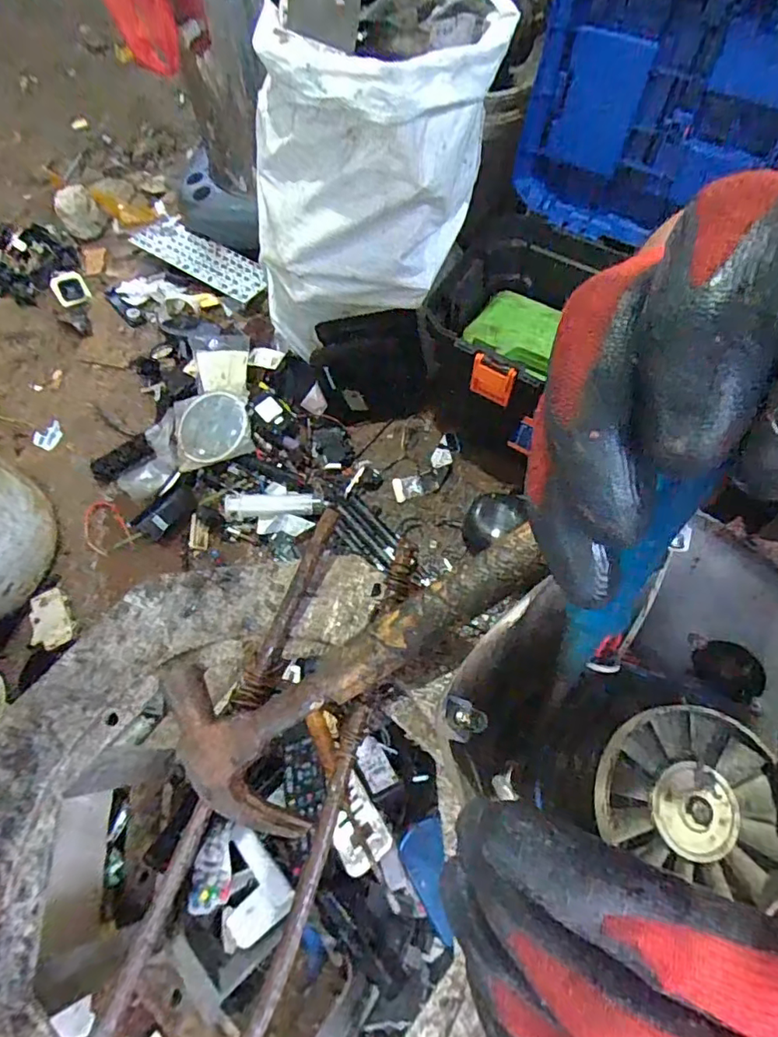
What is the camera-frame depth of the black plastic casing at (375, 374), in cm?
81.6
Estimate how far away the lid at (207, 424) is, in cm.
85.8
